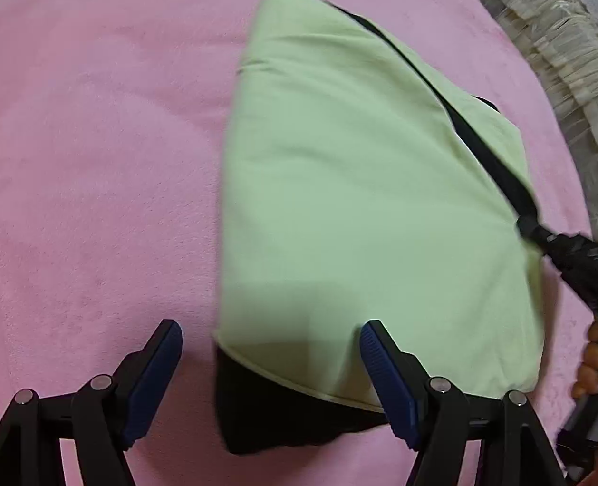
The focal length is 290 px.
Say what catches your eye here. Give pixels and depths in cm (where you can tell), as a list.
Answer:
- beige lace-trimmed cover (578,70)
- folded light-green garment (364,212): 18.6 cm
- pink blanket (55,189)

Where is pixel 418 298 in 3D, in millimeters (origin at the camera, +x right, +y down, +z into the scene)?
(79, 36, 180)

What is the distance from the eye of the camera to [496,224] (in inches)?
8.57

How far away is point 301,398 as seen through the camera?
0.15 m

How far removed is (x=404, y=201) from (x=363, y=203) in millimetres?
34

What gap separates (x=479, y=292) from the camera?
0.20m

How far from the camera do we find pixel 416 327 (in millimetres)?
174

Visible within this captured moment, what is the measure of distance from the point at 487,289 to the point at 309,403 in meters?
0.16

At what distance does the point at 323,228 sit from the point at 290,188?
3.2 cm

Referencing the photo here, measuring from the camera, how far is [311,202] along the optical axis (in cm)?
17.8

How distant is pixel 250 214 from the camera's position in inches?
6.66

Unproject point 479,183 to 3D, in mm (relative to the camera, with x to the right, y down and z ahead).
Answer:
(163, -53, 223)

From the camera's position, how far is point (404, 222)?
0.19 m

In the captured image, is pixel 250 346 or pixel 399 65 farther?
pixel 399 65

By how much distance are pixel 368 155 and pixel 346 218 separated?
52mm

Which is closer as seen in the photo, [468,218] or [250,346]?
[250,346]

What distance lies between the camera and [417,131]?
215 mm
